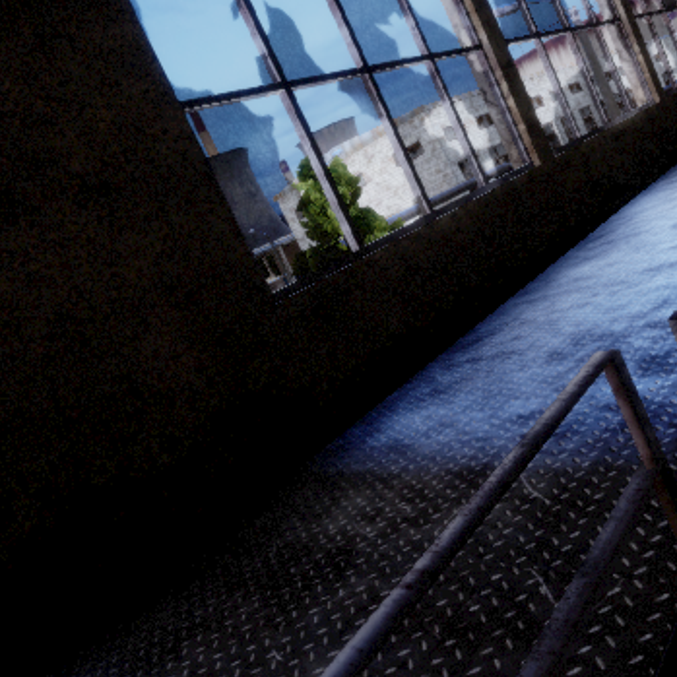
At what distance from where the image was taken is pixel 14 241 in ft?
9.61

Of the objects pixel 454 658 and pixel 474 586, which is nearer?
pixel 454 658

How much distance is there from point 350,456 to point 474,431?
2.58 ft

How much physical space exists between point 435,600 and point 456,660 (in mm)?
279

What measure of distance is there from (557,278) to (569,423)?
9.65 ft

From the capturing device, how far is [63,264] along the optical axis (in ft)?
10.0

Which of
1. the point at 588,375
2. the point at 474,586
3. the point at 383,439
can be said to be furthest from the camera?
the point at 383,439

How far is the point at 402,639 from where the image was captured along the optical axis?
1844 millimetres

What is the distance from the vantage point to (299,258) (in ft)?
92.3

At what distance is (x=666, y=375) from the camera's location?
260 cm

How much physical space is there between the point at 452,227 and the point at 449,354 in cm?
114

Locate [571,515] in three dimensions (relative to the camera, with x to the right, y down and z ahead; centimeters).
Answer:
(75, 56, 201)

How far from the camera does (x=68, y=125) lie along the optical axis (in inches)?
125

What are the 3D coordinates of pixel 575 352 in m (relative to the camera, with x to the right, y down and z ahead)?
(1.31, 0.07, 3.38)

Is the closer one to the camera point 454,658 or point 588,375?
point 588,375

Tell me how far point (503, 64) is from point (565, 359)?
13.1 feet

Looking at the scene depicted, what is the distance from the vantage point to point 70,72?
323cm

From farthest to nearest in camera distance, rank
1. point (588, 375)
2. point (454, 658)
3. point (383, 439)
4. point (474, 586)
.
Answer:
1. point (383, 439)
2. point (474, 586)
3. point (454, 658)
4. point (588, 375)

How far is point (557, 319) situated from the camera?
4.12m

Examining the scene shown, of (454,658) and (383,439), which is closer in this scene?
(454,658)

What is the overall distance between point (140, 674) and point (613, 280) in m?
3.74

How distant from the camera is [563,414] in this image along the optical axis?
109cm

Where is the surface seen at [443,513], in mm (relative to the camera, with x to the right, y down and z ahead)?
(406, 662, 2411)
